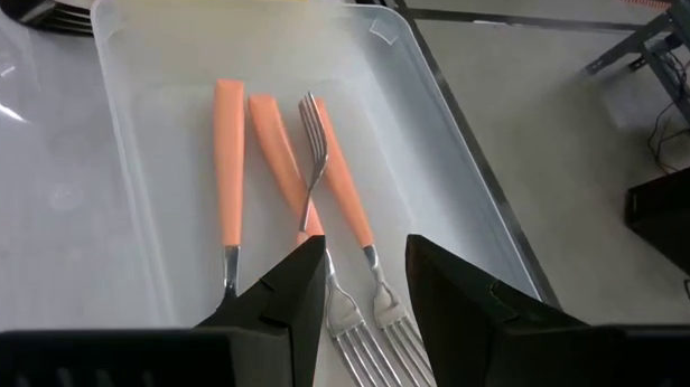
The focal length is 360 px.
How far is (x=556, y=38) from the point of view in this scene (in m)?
2.44

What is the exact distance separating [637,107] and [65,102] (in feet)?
10.51

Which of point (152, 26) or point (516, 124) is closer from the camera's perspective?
point (152, 26)

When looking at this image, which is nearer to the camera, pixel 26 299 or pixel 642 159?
pixel 26 299

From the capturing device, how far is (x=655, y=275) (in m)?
1.88

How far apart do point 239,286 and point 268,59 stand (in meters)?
0.17

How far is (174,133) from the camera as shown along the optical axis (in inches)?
8.78

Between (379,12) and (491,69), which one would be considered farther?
(491,69)

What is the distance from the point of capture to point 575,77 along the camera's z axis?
2.33 meters

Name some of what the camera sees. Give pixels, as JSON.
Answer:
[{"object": "clear bin", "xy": [454, 161]}]

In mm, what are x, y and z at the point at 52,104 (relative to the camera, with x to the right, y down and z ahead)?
(-166, -50, 202)

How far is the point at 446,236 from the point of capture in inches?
10.53

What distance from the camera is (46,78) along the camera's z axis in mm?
206

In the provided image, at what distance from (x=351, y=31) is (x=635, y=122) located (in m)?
2.90

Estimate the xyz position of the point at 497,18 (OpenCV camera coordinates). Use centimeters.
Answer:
(93.4, -107.1, 222.6)

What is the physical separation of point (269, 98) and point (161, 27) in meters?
0.07

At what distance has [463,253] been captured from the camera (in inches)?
10.10

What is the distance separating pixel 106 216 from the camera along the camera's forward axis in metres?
0.19
